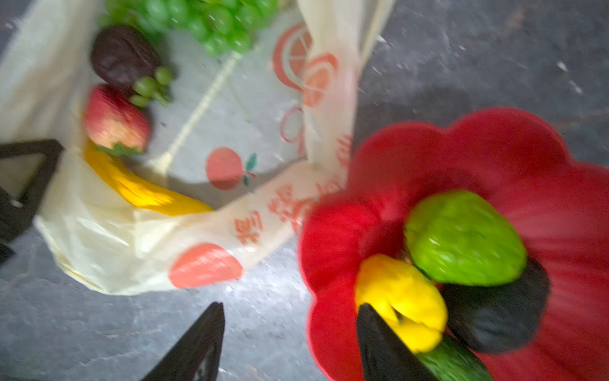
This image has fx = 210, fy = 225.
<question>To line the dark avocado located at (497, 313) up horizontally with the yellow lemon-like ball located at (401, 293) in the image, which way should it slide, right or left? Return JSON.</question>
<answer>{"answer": "left"}</answer>
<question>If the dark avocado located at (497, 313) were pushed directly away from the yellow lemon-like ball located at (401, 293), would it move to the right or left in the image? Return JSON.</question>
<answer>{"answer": "right"}</answer>
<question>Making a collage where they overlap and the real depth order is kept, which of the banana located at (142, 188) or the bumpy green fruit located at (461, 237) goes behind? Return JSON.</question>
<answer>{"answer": "the banana"}</answer>
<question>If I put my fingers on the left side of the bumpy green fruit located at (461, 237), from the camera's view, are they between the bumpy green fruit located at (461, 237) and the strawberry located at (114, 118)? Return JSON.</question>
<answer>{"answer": "yes"}</answer>
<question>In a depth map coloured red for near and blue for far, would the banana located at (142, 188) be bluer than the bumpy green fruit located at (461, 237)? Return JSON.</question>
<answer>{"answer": "yes"}</answer>
